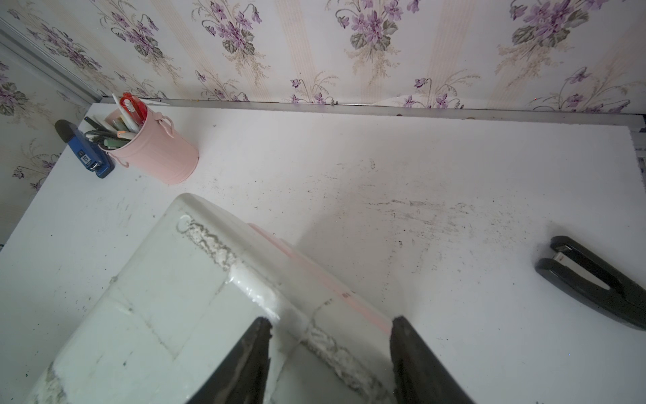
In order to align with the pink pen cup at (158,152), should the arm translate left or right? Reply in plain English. The answer is left.
